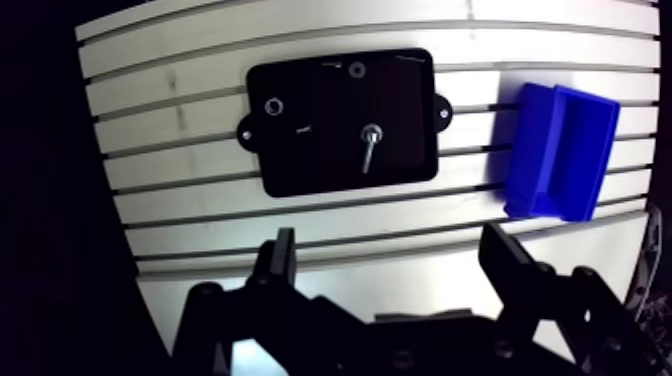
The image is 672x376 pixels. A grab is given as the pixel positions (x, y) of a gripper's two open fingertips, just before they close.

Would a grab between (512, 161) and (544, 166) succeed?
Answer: Yes

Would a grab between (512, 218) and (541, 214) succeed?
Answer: No

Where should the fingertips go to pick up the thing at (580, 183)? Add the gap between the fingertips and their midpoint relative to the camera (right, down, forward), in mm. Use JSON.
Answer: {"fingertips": [[563, 111], [574, 70]], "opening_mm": 50, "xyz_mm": [280, -115, 358]}

